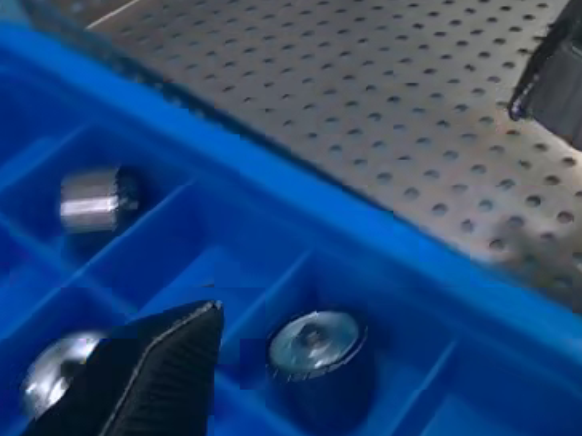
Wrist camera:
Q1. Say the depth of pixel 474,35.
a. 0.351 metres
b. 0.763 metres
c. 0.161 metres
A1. a. 0.351 metres

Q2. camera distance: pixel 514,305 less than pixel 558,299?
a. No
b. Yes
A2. b. Yes

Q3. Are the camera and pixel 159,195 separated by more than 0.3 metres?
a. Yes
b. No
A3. b. No

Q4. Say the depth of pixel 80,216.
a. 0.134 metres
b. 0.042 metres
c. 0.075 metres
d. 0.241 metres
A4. d. 0.241 metres

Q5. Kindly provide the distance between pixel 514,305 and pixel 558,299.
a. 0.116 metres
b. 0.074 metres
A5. b. 0.074 metres

